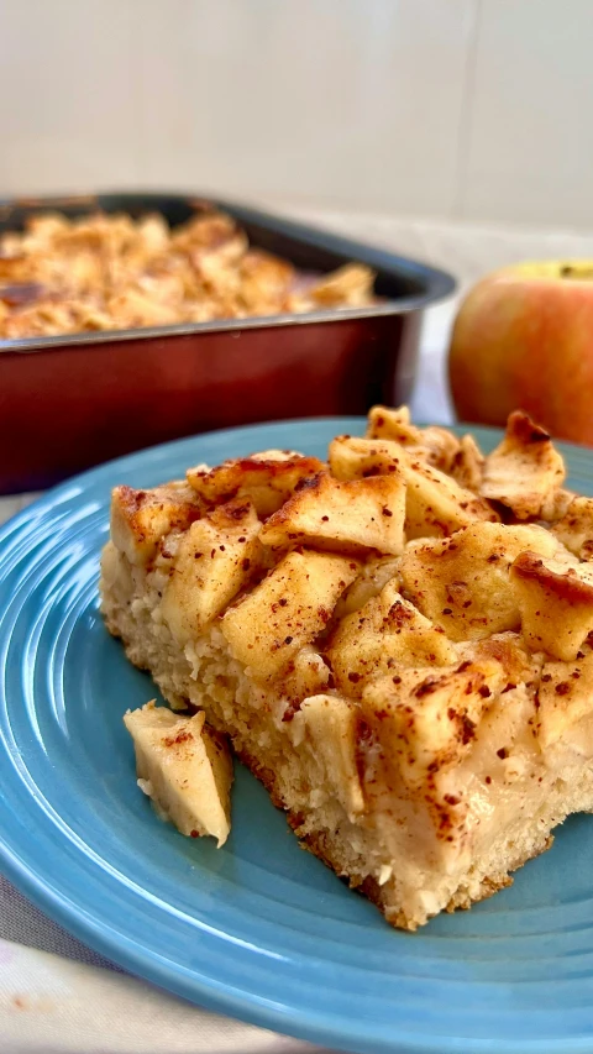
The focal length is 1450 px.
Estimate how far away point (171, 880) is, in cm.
18.6
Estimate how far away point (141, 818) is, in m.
0.20
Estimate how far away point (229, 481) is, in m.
0.23
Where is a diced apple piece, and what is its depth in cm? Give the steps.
Pixel: (420, 481)
Endpoints: (332, 441), (494, 520)
Apparent size = sqrt((494 - 332)^2 + (520 - 441)^2) = 180 px
Actual size ≈ 2.8 cm
Depth = focal length * actual size / apparent size = 1450 * 2.8 / 180 = 22.6 cm
